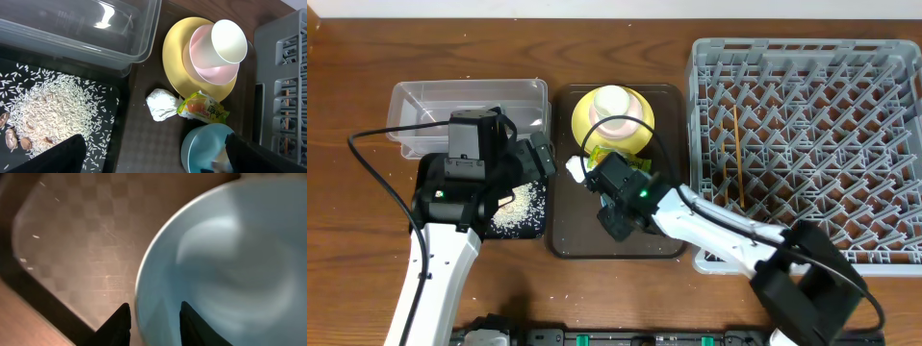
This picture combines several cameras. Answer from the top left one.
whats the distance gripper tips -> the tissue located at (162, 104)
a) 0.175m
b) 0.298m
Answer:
a)
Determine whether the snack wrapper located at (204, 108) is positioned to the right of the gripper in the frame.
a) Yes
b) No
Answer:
a)
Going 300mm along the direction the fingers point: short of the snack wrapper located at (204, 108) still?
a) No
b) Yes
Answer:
a)
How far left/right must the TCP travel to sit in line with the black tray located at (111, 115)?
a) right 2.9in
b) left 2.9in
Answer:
b)
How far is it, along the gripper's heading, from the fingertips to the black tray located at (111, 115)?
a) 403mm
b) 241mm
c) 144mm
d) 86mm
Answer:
c)
